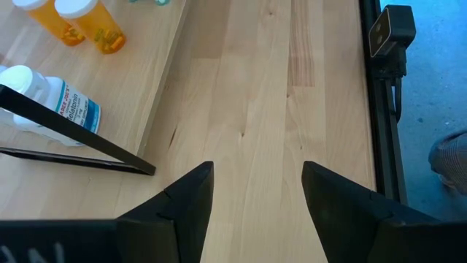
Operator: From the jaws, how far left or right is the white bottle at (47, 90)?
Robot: It's 174 mm to the left.
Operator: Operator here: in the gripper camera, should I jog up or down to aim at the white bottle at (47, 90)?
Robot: Needs to go up.
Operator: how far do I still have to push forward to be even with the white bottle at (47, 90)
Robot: It's 107 mm.
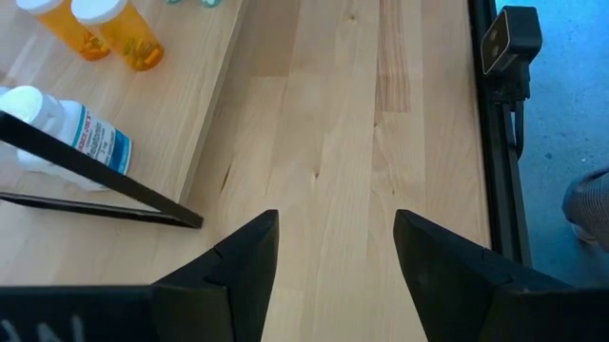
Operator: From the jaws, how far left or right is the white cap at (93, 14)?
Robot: It's 184 mm to the left.
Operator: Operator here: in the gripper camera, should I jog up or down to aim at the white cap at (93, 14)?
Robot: Needs to go up.
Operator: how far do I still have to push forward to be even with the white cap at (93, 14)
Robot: It's 179 mm.
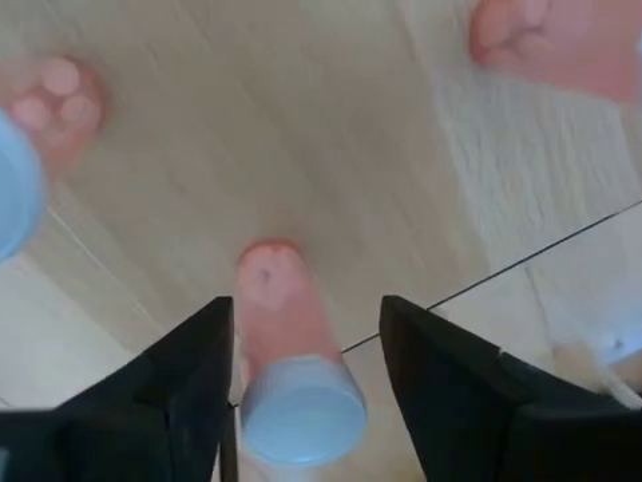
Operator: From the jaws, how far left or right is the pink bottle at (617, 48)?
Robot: It's 48 mm to the right.
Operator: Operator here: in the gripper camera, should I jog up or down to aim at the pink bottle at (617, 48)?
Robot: Needs to go up.
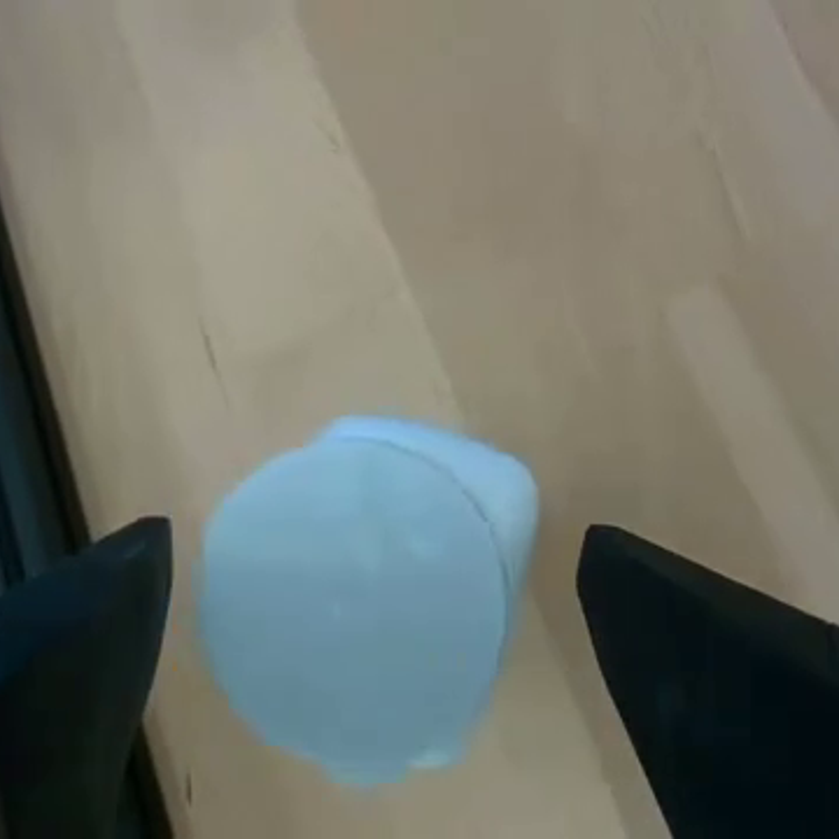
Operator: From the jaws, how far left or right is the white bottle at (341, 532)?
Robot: It's 6 mm to the left.
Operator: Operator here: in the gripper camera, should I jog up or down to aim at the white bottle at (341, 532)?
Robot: Needs to go up.
